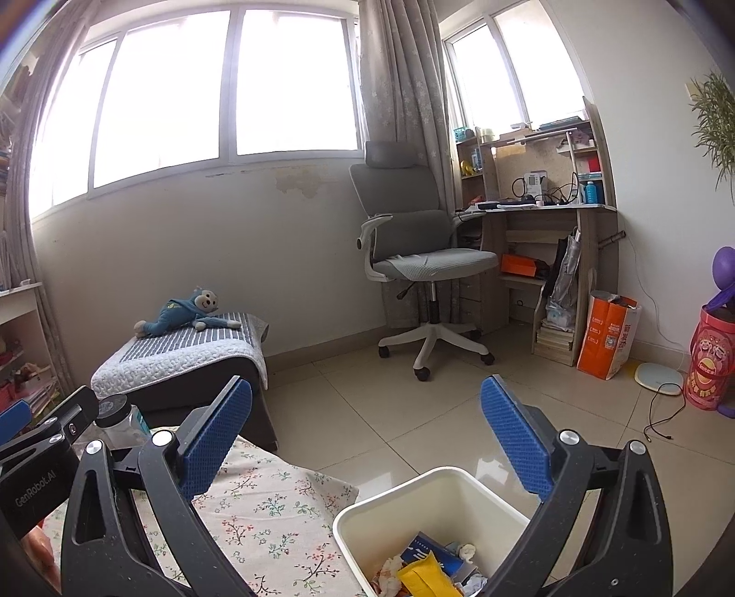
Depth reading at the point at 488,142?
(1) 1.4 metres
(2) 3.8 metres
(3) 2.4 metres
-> (1) 1.4 metres
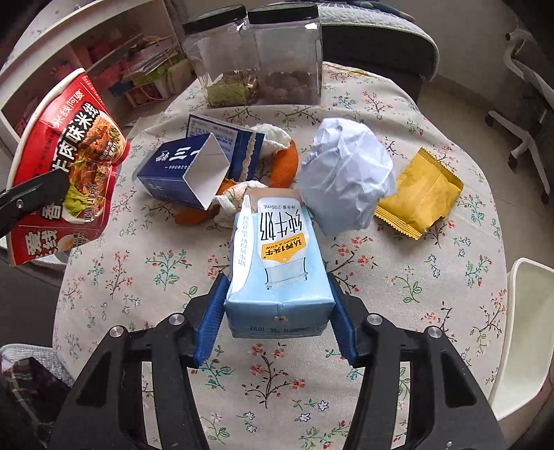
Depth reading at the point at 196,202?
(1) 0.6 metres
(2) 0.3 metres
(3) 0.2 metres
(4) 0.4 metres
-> (3) 0.2 metres
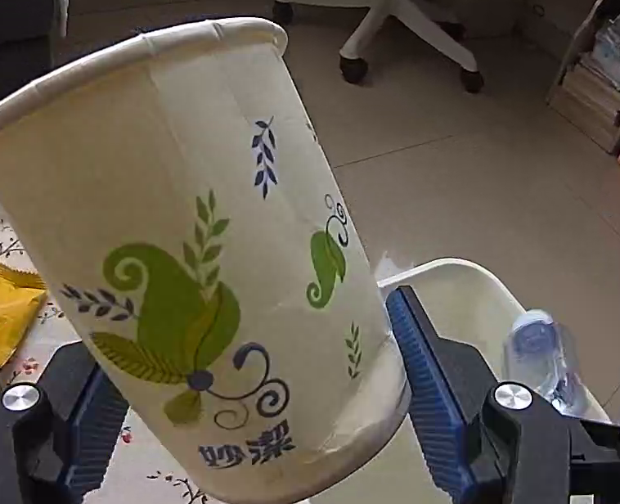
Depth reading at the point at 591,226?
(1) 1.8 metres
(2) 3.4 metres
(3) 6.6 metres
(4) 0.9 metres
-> (4) 0.9 metres
